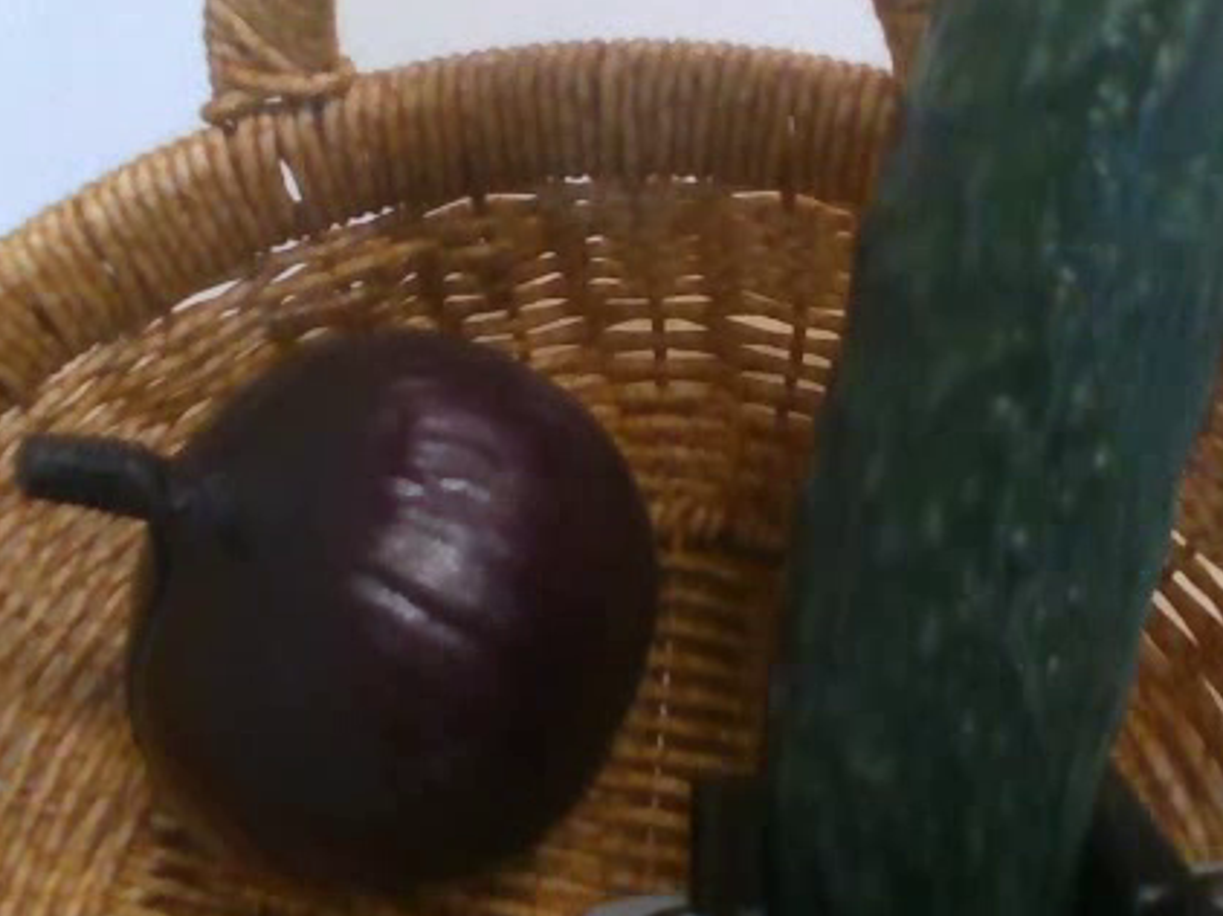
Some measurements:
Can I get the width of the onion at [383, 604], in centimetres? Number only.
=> 7.4
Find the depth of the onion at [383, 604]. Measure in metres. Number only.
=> 0.219
